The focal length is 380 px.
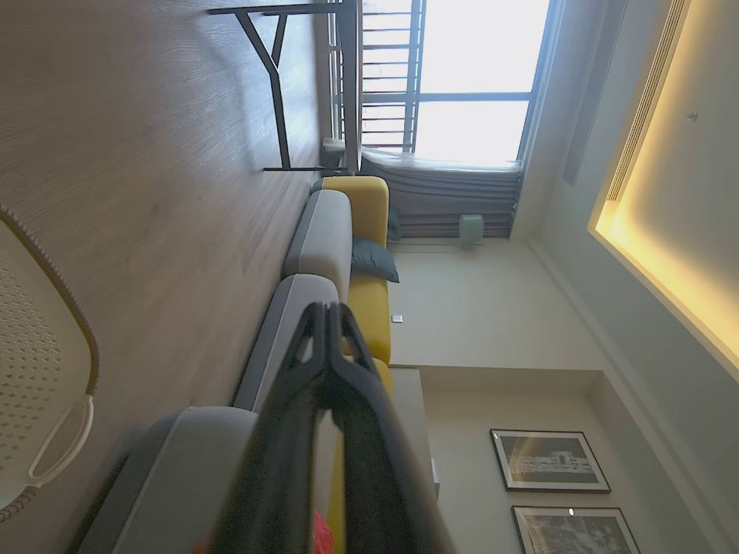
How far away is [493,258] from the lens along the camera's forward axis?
4.056 meters

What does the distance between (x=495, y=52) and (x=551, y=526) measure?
3.678 meters

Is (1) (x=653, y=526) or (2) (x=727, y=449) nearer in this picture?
(2) (x=727, y=449)

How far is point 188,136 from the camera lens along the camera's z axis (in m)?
0.989

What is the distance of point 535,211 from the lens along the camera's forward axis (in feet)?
13.273

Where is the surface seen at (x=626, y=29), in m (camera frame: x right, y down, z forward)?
(1.876, -1.807, 2.753)

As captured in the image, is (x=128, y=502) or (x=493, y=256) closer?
(x=128, y=502)

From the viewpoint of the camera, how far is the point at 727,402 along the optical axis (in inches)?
81.38

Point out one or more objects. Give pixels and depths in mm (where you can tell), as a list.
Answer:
- sofa (326,238): 2257 mm
- dark-legged table (302,85)
- basket (57,308): 423 mm

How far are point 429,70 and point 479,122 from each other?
738 mm

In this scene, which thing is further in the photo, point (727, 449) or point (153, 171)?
point (727, 449)

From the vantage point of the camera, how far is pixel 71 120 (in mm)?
582

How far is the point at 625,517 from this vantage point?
2422mm

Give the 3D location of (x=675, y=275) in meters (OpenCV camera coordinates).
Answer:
(1.871, -0.013, 2.411)

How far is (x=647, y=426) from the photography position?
8.240ft

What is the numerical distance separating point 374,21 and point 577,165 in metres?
2.225

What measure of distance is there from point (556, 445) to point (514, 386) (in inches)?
18.36

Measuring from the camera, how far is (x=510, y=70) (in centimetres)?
347.4
